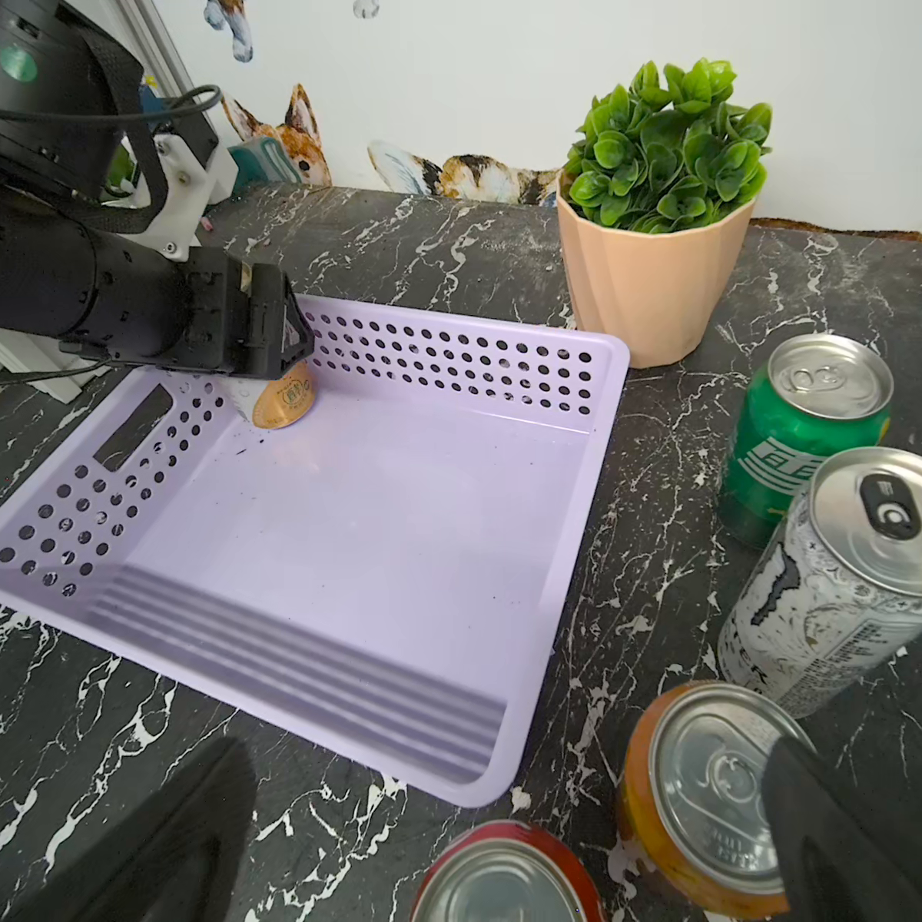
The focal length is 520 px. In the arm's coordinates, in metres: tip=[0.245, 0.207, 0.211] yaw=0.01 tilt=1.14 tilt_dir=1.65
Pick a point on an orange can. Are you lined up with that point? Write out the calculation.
Orange can: pixel (691, 814)
Going straight down, the gripper lands at: (548, 826)
Offset right in the picture ≈ 0.045 m
Offset up in the picture ≈ 0.002 m
Picture right, in the arm's axes = (cos(yaw), sin(yaw)) = (cos(0.01), sin(0.01)) = (1.000, 0.010)
Picture up, in the arm's axes = (-sin(yaw), cos(yaw)) = (-0.010, 1.000)
Move = offset right × picture right + offset up × picture up = 0.045 × (1.000, 0.010) + 0.002 × (-0.010, 1.000) = (0.045, 0.002) m
Target = tip + move = (0.245, 0.207) + (0.045, 0.002) = (0.290, 0.209) m
Distance to move = √(0.045² + 0.002²) = 0.045 m
Lined up (within 0.02 m)? 0.045 ≥ 0.02, so no
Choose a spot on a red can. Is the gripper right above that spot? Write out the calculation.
Red can: pixel (507, 872)
Going straight down, the gripper lands at: (548, 826)
Offset right in the picture ≈ -0.012 m
Offset up in the picture ≈ -0.012 m
Picture right, in the arm's axes = (cos(yaw), sin(yaw)) = (cos(0.01), sin(0.01)) = (1.000, 0.010)
Picture up, in the arm's axes = (-sin(yaw), cos(yaw)) = (-0.010, 1.000)
Move = offset right × picture right + offset up × picture up = -0.012 × (1.000, 0.010) + (-0.012) × (-0.010, 1.000) = (-0.012, -0.012) m
Target = tip + move = (0.245, 0.207) + (-0.012, -0.012) = (0.233, 0.195) m
Distance to move = √((-0.012)² + (-0.012)²) = 0.017 m
Lined up (within 0.02 m)? 0.017 < 0.02, so yes
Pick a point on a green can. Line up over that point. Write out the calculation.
Green can: pixel (819, 392)
Going straight down, the gripper lands at: (548, 826)
Offset right in the picture ≈ 0.137 m
Offset up in the picture ≈ 0.162 m
Picture right, in the arm's axes = (cos(yaw), sin(yaw)) = (cos(0.01), sin(0.01)) = (1.000, 0.010)
Picture up, in the arm's axes = (-sin(yaw), cos(yaw)) = (-0.010, 1.000)
Move = offset right × picture right + offset up × picture up = 0.137 × (1.000, 0.010) + 0.162 × (-0.010, 1.000) = (0.135, 0.163) m
Target = tip + move = (0.245, 0.207) + (0.135, 0.163) = (0.380, 0.370) m
Distance to move = √(0.135² + 0.163²) = 0.212 m
Already lined up (within 0.02 m)? 0.212 ≥ 0.02, so no
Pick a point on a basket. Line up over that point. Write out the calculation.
Basket: pixel (327, 568)
Going straight down, the gripper lands at: (548, 826)
Offset right in the picture ≈ -0.155 m
Offset up in the picture ≈ 0.151 m
Picture right, in the arm's axes = (cos(yaw), sin(yaw)) = (cos(0.01), sin(0.01)) = (1.000, 0.010)
Picture up, in the arm's axes = (-sin(yaw), cos(yaw)) = (-0.010, 1.000)
Move = offset right × picture right + offset up × picture up = -0.155 × (1.000, 0.010) + 0.151 × (-0.010, 1.000) = (-0.157, 0.149) m
Target = tip + move = (0.245, 0.207) + (-0.157, 0.149) = (0.088, 0.356) m
Distance to move = √((-0.157)² + 0.149²) = 0.216 m
Already lined up (within 0.02 m)? 0.216 ≥ 0.02, so no
